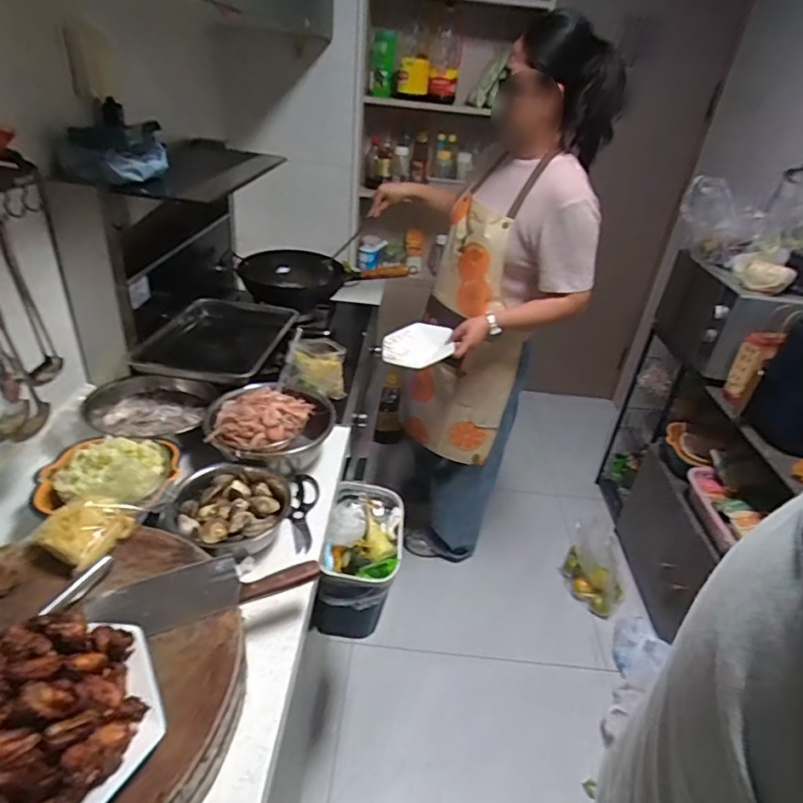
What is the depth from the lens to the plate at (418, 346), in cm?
140.9
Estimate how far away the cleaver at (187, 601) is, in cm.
74.3
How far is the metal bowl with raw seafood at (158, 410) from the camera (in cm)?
113.0
